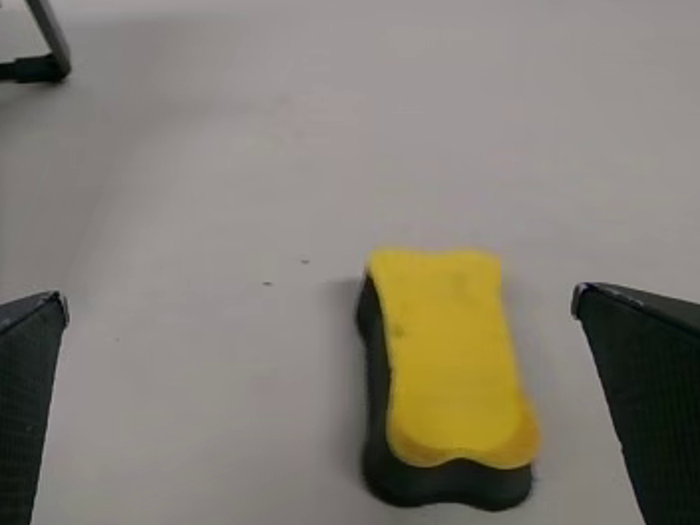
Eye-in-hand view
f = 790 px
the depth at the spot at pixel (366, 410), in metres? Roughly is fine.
0.20 metres
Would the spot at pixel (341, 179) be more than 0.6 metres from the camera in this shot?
no
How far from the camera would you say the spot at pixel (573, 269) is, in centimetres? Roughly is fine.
24 centimetres
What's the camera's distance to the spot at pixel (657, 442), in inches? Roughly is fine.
4 inches
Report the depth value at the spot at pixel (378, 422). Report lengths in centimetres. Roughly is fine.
18 centimetres
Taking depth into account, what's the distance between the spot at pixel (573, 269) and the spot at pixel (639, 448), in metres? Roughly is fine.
0.16 metres
